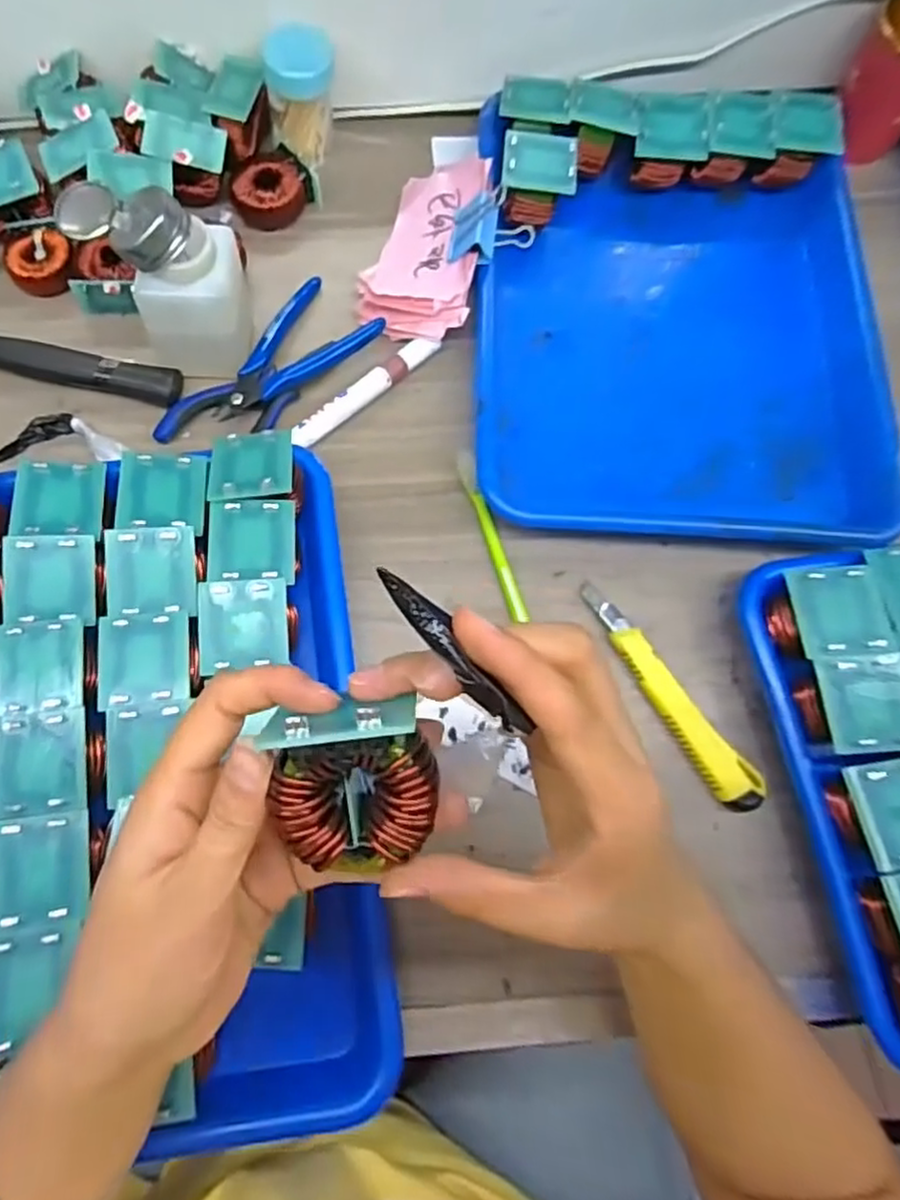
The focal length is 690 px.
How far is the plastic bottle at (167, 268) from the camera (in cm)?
39.0
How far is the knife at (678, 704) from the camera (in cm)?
38.0
